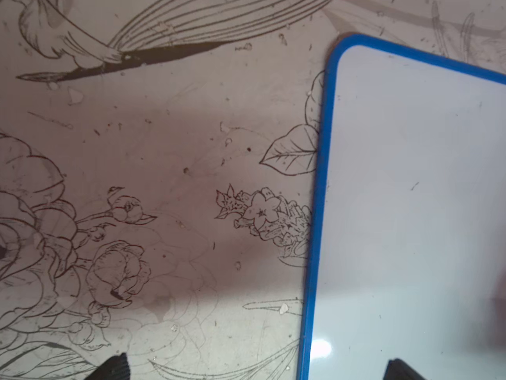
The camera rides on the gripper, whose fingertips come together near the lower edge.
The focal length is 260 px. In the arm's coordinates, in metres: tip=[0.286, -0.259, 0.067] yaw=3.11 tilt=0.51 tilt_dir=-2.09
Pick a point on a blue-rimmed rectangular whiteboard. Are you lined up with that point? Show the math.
Blue-rimmed rectangular whiteboard: at (453, 145)
Going straight down, the gripper lands at: (233, 318)
Gap right in the picture ≈ 0.148 m
Gap up in the picture ≈ 0.097 m
Picture right, in the arm's axes = (cos(yaw), sin(yaw)) = (cos(3.11), sin(3.11)) = (-1.000, 0.032)
Picture up, in the arm's axes = (-sin(yaw), cos(yaw)) = (-0.032, -1.000)
Move = gap right × picture right + gap up × picture up = 0.148 × (-1.000, 0.032) + 0.097 × (-0.032, -1.000) = (-0.151, -0.092) m
Target = tip + move = (0.286, -0.259) + (-0.151, -0.092) = (0.135, -0.351) m
Length of the move = √((-0.151)² + (-0.092)²) = 0.177 m
Lined up (within 0.02 m)? 0.177 ≥ 0.02, so no
